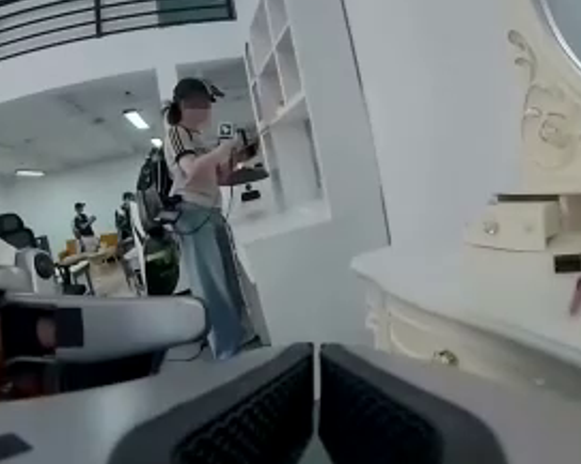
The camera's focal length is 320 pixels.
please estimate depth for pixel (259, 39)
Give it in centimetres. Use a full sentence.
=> Looking through the camera, pixel (259, 39) is about 156.8 cm away.
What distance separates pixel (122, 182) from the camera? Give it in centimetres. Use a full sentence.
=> In this image, the depth of pixel (122, 182) is roughly 518.5 cm.
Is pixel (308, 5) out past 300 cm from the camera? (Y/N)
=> N
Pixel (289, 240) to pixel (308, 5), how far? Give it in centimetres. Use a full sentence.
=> Going straight from pixel (289, 240) to pixel (308, 5) covers 94.3 cm.
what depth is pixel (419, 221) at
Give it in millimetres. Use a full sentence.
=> In this image, the depth of pixel (419, 221) is roughly 1096 mm.
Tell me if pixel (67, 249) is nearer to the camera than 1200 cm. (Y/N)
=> Y
